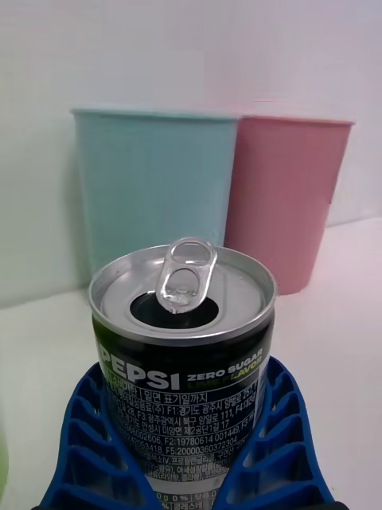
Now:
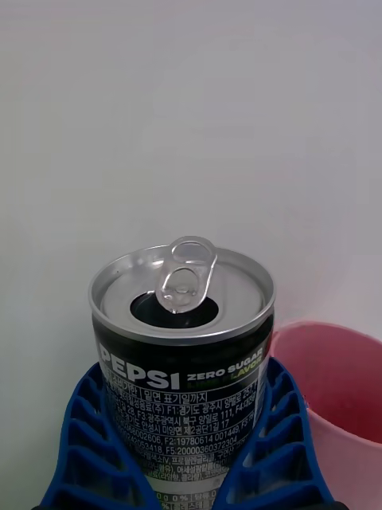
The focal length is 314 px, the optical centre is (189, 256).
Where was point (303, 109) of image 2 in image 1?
out of view
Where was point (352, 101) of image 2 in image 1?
out of view
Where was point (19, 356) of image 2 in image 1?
[30, 35]
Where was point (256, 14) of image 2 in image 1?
out of view
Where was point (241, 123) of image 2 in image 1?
out of view
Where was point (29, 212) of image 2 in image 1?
out of view
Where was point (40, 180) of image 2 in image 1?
out of view
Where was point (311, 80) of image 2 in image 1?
out of view
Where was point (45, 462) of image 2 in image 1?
[55, 158]
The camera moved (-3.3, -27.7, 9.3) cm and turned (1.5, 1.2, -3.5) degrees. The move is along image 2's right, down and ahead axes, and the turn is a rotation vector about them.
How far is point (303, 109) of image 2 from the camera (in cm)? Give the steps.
Same point in image 1: out of view, so can't triangulate
Estimated depth ≈ 24.7 cm
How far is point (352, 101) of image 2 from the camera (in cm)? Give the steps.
Same point in image 1: out of view, so can't triangulate
Estimated depth ≈ 27.1 cm
